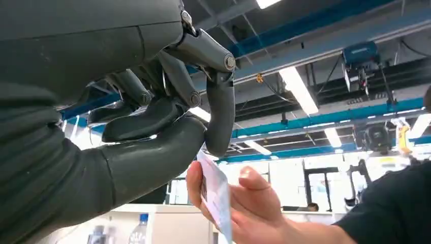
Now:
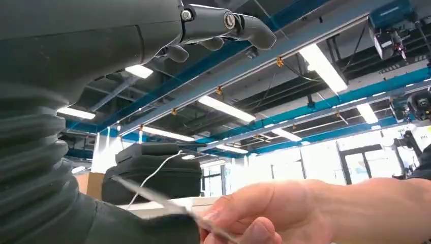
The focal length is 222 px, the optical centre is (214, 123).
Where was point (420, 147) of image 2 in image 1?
[370, 176]
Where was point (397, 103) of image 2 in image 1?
[359, 132]
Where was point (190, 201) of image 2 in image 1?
[153, 208]
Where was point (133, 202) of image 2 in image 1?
hidden
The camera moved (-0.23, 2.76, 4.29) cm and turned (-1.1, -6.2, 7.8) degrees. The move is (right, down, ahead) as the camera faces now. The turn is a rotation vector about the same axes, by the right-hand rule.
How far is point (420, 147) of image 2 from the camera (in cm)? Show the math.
Same point in image 1: (370, 176)
Lens distortion: small
Without the rotation = (370, 176) rotated by (1.1, 6.2, -7.8) degrees = (414, 151)
Disparity in x = 414 - 420 = -6 px, too small to triangulate
Depth by eye ≈ 152.2 cm
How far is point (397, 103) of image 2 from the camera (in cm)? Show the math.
Same point in image 1: (359, 132)
Lens distortion: small
Without the rotation = (359, 132) rotated by (1.1, 6.2, -7.8) degrees = (396, 105)
Disparity in y = 105 - 103 = 2 px, too small to triangulate
Depth by eye ≈ 355.7 cm
